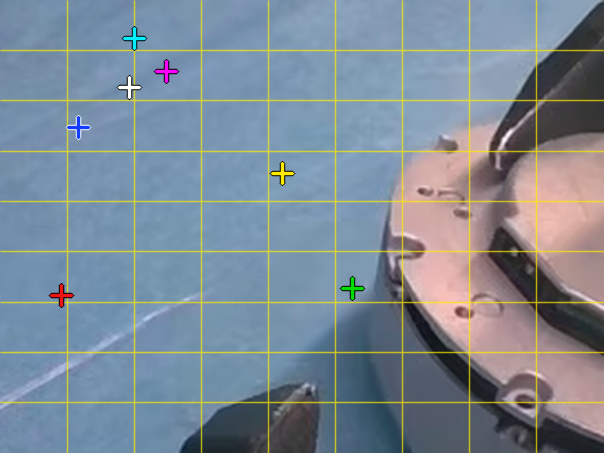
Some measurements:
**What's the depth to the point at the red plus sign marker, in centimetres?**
18.9

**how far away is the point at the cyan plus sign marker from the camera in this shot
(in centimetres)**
26.5

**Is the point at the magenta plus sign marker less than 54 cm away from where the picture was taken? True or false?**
true

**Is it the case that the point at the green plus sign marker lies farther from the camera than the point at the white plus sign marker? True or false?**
false

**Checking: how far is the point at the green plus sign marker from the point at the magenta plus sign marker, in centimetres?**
9.4

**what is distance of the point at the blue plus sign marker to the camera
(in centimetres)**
23.3

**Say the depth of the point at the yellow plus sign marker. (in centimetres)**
22.5

